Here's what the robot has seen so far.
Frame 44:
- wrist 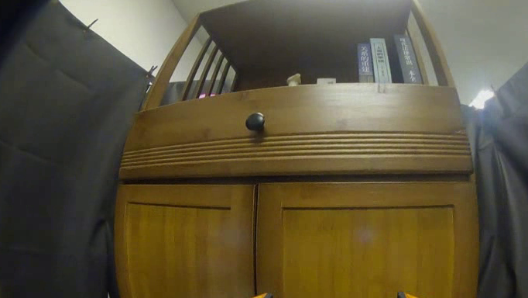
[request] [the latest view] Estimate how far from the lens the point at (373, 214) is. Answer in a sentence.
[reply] Seen from the camera, the point at (373, 214) lies at a depth of 25.1 centimetres.
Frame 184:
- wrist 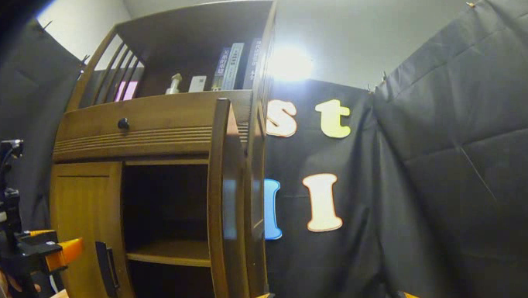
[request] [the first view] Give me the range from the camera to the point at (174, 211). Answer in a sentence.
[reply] The image puts the point at (174, 211) at a depth of 34.4 centimetres.
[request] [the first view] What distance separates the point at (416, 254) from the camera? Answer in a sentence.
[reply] The depth of the point at (416, 254) is 21.4 centimetres.
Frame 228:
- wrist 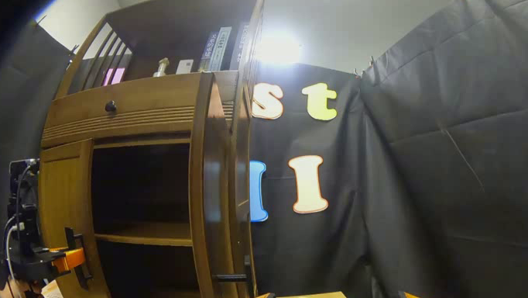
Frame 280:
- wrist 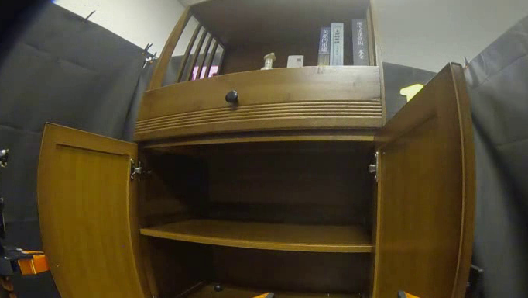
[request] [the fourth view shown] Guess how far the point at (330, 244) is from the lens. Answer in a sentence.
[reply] Seen from the camera, the point at (330, 244) lies at a depth of 40.9 centimetres.
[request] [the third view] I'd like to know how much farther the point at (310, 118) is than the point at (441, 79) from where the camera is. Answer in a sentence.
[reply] Seen from the camera, the point at (310, 118) lies further off than the point at (441, 79) by about 71.6 centimetres.
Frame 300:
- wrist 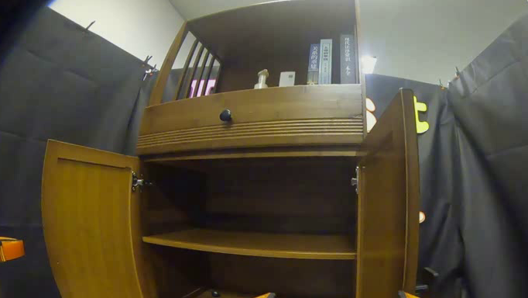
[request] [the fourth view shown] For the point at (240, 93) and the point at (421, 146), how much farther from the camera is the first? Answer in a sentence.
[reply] Compared with the point at (421, 146), the point at (240, 93) is farther from the lens by 30.5 centimetres.
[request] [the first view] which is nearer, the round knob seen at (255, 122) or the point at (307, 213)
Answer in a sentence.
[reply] Comparing how far the round knob seen at (255, 122) and the point at (307, 213) are from the camera, the nearer is the point at (307, 213).
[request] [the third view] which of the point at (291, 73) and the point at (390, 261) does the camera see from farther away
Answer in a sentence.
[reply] Given the point at (291, 73) and the point at (390, 261), the farther one from the lens is the point at (291, 73).
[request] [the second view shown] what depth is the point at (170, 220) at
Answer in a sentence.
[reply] The scene depth at the point at (170, 220) is 83.7 centimetres.
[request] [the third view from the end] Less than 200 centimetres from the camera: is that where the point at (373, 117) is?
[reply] yes
